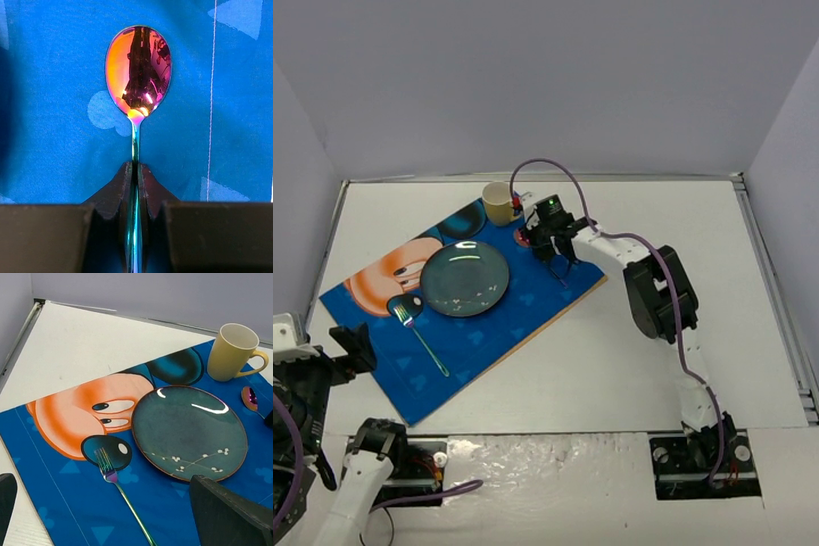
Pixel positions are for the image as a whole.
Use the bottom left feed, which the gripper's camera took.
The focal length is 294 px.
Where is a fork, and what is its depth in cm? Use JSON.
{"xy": [132, 508], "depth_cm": 45.9}
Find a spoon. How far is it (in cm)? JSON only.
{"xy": [250, 397], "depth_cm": 61.0}
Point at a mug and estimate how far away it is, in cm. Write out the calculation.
Location: (237, 352)
Edge pixels: (226, 323), (240, 376)
Apparent size = √((240 − 226)² + (376 − 323)²) = 55 px
Real size ≈ 11.4 cm
Distance from the camera = focal length × real size ÷ apparent size = 294 × 11.4 ÷ 55 = 60.9 cm
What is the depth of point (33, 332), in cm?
65.9
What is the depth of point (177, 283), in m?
0.677
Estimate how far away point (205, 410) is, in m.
0.570
